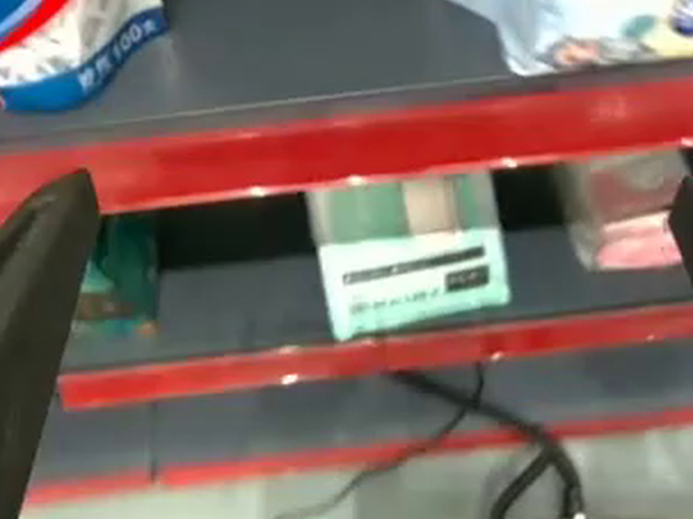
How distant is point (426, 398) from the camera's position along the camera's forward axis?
3.398 ft

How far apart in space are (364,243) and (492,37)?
1.083 ft

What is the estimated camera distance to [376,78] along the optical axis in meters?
0.362

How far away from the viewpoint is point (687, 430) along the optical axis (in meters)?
1.163

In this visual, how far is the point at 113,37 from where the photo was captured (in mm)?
356

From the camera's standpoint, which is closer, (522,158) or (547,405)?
(522,158)

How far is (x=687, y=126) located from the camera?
381 millimetres

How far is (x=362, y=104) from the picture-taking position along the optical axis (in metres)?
0.358

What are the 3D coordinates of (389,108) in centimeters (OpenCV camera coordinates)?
(2.0, -7.3, 35.9)

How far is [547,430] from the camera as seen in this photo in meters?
1.089

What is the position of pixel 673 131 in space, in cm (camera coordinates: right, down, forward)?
(16.7, -6.6, 38.3)

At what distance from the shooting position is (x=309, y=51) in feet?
1.212

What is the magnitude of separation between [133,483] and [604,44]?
849 millimetres

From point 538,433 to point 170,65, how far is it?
875 mm

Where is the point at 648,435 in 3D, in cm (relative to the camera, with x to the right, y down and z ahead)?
(46.1, 26.9, 116.2)

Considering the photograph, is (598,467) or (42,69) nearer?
(42,69)

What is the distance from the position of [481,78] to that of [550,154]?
5.8 cm

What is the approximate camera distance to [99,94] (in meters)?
0.364

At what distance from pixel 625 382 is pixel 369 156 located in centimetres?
85.4

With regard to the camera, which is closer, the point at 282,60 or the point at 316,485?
the point at 282,60

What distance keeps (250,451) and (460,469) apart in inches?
14.48
